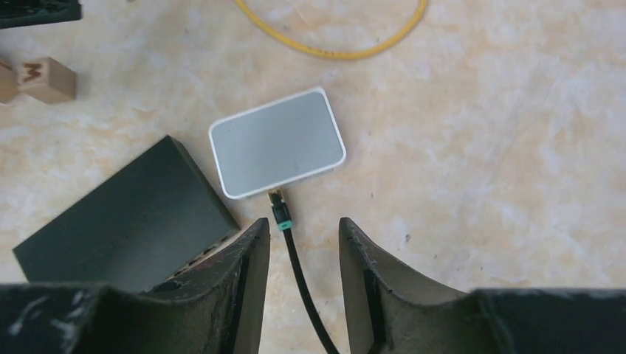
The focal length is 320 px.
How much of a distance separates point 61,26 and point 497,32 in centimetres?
43.2

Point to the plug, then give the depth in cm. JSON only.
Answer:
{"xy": [279, 211], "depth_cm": 25.7}

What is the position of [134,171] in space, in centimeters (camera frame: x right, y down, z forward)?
(-14.8, -0.6, 26.2)

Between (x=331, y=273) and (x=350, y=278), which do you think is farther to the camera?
(x=331, y=273)

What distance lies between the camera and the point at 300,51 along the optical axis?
299mm

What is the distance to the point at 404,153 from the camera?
0.271m

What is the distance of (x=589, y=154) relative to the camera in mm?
258

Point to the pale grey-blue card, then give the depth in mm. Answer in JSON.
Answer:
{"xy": [277, 142], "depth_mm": 260}

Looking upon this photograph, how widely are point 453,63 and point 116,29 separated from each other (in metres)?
0.333

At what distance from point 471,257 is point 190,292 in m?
0.241

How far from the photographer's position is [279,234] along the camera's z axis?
267mm

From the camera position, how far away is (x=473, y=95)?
27.6 centimetres

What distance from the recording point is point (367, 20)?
0.982ft

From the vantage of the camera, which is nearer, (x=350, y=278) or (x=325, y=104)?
(x=350, y=278)

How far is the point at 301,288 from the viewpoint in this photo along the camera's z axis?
236 millimetres

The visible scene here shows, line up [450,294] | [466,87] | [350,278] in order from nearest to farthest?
[450,294] < [350,278] < [466,87]

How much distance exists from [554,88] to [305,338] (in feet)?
0.969

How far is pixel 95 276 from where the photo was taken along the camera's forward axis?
24.9 cm

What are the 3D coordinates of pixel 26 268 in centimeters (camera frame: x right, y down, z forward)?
(-23.2, 7.2, 25.5)
